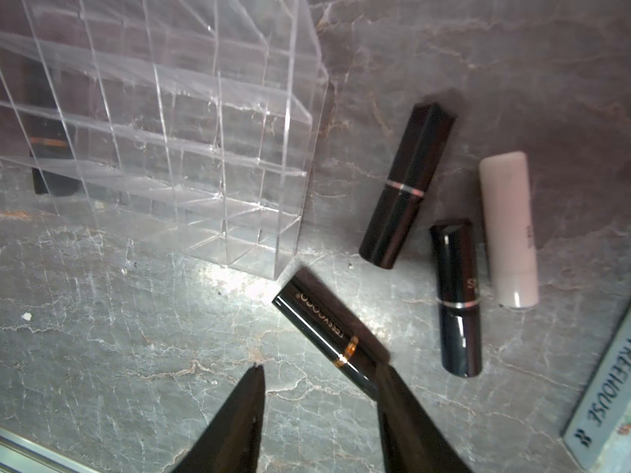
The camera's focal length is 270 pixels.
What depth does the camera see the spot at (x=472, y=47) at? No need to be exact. Maybe 13 cm.
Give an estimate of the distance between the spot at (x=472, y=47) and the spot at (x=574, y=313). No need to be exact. My estimate is 14 cm.
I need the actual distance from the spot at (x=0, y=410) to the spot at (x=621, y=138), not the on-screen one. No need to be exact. Looks like 47 cm.
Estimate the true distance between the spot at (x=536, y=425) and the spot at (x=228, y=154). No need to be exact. roughly 23 cm
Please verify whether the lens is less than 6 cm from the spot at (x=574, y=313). no
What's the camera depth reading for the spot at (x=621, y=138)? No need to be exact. Roughly 12 cm.
